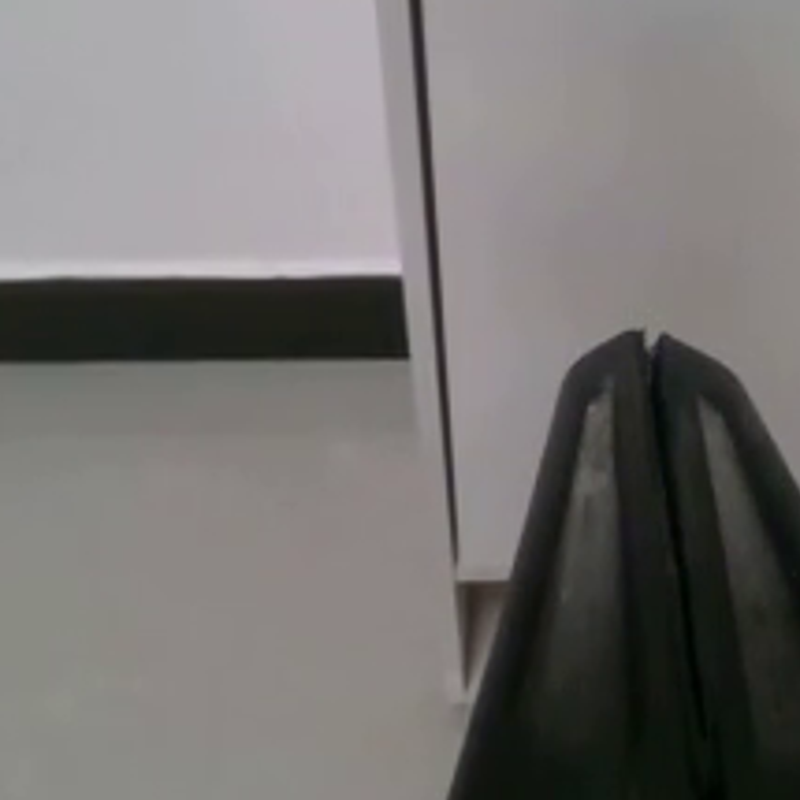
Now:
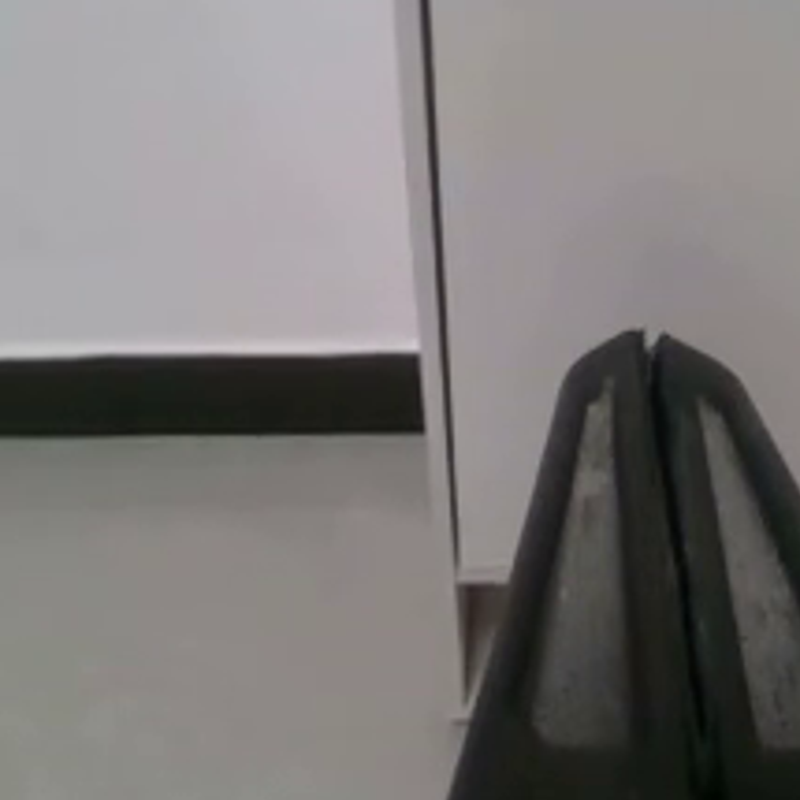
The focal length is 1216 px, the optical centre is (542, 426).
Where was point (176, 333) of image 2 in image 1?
[135, 252]
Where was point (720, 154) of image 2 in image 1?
[784, 125]
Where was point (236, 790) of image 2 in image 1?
[211, 778]
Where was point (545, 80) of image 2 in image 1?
[563, 33]
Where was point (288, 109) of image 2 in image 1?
[252, 1]
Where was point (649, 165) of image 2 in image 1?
[693, 137]
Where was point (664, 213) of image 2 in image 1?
[709, 194]
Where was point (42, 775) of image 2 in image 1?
out of view
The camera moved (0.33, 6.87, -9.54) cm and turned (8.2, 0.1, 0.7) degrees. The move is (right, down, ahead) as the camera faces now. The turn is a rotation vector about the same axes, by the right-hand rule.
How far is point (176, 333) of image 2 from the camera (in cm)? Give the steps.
In image 1: (135, 252)
Lens distortion: small
With the camera's turn undone = (135, 252) rotated by (-8.2, -0.1, -0.7) degrees = (136, 432)
Disparity in y = 432 − 333 = 99 px
Pixels from centre = 432 − 426 = 6 px
Depth = (focal length × move down − pixels from centre × move ahead) ÷ disparity = (1216 × 6.87 − 6 × (-9.54)) ÷ 99 = (8353.92 − (-57.24)) ÷ 99 = 8411.16 ÷ 99 = 85.0 cm
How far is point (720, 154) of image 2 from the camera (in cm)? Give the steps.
In image 1: (784, 125)
Lens distortion: small
With the camera's turn undone = (784, 125) rotated by (-8.2, -0.1, -0.7) degrees = (773, 302)
Disparity in y = 302 − 154 = 148 px
Pixels from centre = 302 − 426 = -124 px
Depth = (focal length × move down − pixels from centre × move ahead) ÷ disparity = (1216 × 6.87 − (-124) × (-9.54)) ÷ 148 = (8353.92 − 1182.96) ÷ 148 = 7170.96 ÷ 148 = 48.5 cm
